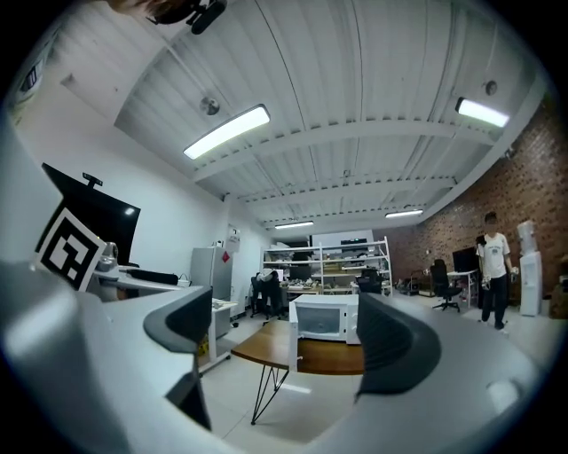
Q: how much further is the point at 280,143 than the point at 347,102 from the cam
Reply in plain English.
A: From the camera, the point at 280,143 is more distant than the point at 347,102 by 0.62 metres.
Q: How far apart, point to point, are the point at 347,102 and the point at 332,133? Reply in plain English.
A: The distance of the point at 347,102 from the point at 332,133 is about 0.51 metres.
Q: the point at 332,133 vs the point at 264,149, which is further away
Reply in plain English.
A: Of the point at 332,133 and the point at 264,149, the camera is farther from the point at 264,149.
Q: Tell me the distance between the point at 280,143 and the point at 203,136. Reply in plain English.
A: The 3D distance between the point at 280,143 and the point at 203,136 comes to 1.18 metres.
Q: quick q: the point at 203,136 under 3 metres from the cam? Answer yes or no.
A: Yes
